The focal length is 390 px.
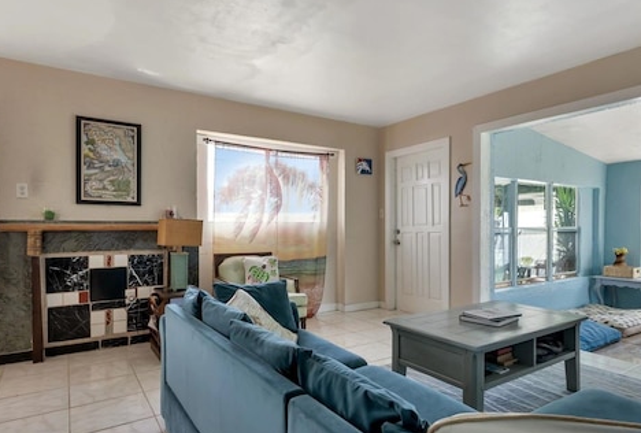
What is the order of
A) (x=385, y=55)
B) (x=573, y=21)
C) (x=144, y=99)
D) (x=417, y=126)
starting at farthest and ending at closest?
(x=417, y=126)
(x=144, y=99)
(x=385, y=55)
(x=573, y=21)

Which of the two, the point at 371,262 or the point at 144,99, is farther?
the point at 371,262

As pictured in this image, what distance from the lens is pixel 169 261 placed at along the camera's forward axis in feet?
12.4

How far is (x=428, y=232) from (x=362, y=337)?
165cm

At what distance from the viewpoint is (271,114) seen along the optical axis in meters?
4.57

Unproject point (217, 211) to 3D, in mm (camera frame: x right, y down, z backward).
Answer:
(-1121, -44, -4281)

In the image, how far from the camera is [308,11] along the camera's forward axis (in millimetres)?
2541

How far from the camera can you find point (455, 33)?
2.81 meters

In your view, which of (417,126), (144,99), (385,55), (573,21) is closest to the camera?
(573,21)

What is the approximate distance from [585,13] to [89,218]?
4.18 m

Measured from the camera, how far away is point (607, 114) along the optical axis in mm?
4417

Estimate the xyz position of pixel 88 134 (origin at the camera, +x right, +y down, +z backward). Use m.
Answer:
(-2.08, -0.72, -3.60)

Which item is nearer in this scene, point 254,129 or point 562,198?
point 254,129

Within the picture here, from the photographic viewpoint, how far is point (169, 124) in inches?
157

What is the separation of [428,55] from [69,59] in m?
2.95

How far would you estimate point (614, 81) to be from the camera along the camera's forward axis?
309 centimetres

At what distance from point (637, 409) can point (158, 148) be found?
13.2ft

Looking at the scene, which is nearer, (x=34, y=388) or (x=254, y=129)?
(x=34, y=388)

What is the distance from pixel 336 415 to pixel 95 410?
7.21 ft

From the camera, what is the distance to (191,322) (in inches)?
70.9

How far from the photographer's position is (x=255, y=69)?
11.3 ft

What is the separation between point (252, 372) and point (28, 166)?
10.8 ft

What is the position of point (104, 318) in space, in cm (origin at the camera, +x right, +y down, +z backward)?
(-198, 95, -360)
